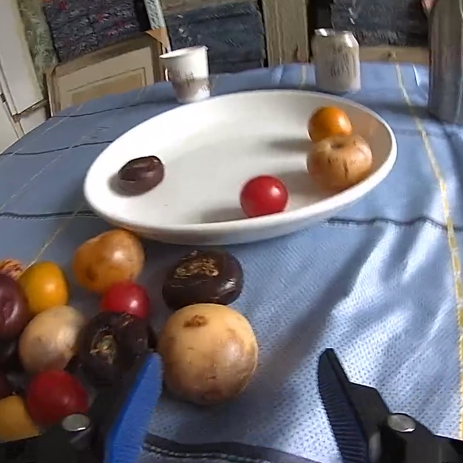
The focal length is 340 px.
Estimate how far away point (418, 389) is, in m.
0.133
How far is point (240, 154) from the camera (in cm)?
30.6
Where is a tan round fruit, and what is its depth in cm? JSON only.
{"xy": [205, 346], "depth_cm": 13.5}
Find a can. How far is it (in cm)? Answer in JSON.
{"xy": [336, 48], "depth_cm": 37.4}
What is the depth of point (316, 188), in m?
0.247
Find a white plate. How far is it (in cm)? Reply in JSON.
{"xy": [211, 144], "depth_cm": 33.3}
